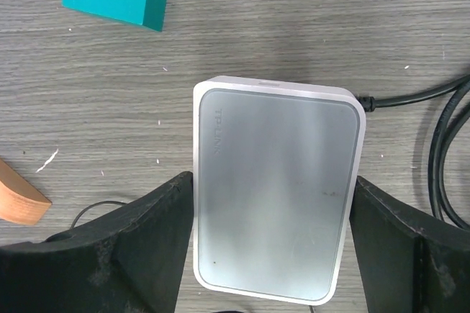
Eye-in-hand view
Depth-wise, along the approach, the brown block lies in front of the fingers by 27 mm.
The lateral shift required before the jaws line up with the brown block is 182 mm to the left.
